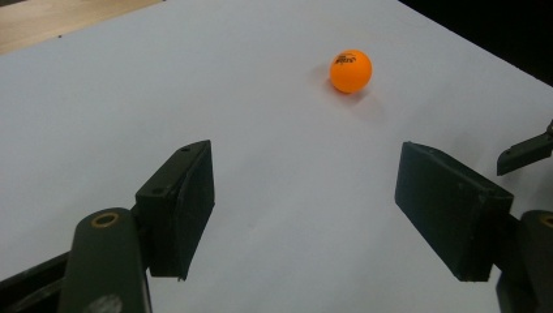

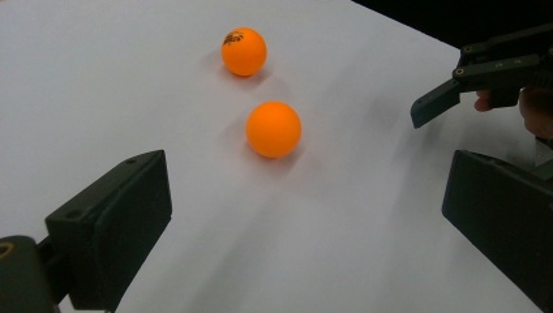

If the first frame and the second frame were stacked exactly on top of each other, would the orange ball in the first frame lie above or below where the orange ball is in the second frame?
above
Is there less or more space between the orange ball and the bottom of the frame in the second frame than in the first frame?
less
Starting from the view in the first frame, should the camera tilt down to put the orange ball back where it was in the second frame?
no
